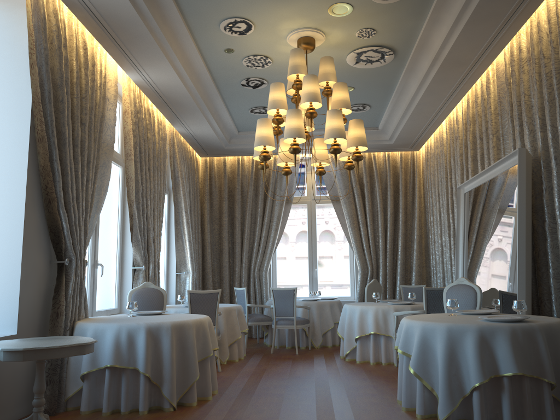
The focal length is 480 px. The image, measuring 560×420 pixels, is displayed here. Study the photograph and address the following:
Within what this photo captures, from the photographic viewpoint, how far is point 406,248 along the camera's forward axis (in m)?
10.8

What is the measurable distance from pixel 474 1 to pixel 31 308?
17.9ft

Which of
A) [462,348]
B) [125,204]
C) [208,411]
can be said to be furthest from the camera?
[125,204]

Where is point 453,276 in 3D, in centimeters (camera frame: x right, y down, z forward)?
(307, 119, 861)

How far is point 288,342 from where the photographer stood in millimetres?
8841

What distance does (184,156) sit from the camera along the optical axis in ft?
31.7

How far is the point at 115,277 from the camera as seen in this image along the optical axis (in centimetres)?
720

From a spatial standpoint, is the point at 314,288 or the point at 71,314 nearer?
the point at 71,314

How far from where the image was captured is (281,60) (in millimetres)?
6915

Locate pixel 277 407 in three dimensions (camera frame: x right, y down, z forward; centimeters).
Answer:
(-2, 191, 469)

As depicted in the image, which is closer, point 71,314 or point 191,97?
point 71,314

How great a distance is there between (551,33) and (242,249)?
7281 millimetres

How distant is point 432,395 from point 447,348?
0.50 meters

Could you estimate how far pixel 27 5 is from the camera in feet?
15.2

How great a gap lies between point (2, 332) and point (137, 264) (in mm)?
2955

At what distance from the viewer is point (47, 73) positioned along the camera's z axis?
4.76m

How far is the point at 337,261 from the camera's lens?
1744 centimetres

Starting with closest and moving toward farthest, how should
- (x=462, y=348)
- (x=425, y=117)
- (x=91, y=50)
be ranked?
(x=462, y=348)
(x=91, y=50)
(x=425, y=117)

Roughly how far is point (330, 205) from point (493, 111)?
36.3 ft

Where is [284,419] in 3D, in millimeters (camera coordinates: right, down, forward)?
(41, 1853, 4284)

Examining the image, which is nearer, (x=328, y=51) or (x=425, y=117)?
(x=328, y=51)

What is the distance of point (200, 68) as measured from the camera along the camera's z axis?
6992 mm

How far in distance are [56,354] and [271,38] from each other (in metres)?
4.51
